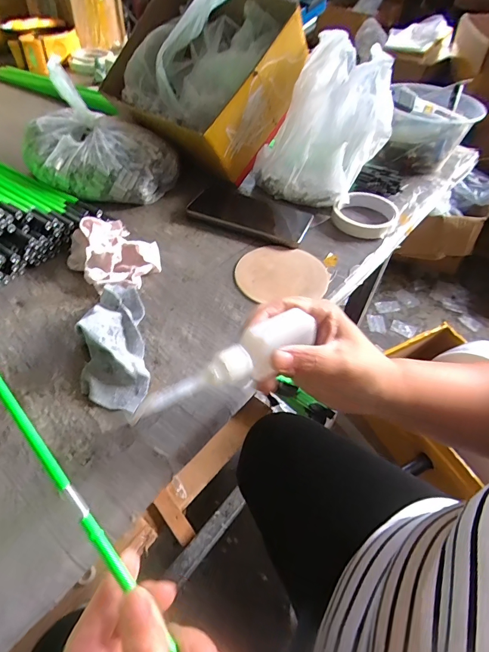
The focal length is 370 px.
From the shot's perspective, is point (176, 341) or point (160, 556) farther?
point (160, 556)

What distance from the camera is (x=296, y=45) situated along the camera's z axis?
1.582 feet

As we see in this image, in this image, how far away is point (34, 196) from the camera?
1.523 ft

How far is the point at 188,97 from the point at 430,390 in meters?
0.470

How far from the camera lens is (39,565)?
9.48 inches

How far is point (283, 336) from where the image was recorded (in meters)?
0.249

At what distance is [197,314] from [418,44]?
1.584 meters

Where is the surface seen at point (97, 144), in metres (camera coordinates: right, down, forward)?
(-0.193, -0.239, 0.491)

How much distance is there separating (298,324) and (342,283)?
0.199 m

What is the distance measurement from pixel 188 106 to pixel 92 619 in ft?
1.787

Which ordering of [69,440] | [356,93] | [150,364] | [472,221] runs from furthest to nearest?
[472,221] → [356,93] → [150,364] → [69,440]

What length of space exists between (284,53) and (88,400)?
1.619 feet

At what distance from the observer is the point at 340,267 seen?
1.489 feet

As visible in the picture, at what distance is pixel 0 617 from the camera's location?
0.223 metres

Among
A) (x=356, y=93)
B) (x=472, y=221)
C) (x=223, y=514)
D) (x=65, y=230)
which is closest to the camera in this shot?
(x=65, y=230)

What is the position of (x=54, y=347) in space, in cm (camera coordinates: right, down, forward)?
(-18.0, 2.0, 35.4)

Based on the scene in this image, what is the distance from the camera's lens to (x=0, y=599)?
22.7cm

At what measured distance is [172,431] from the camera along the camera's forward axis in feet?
1.003

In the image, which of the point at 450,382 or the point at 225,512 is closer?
the point at 450,382

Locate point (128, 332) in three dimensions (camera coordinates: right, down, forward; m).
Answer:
(-0.106, 0.006, 0.341)

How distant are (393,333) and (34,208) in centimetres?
124.4

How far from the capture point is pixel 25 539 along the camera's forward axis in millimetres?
248
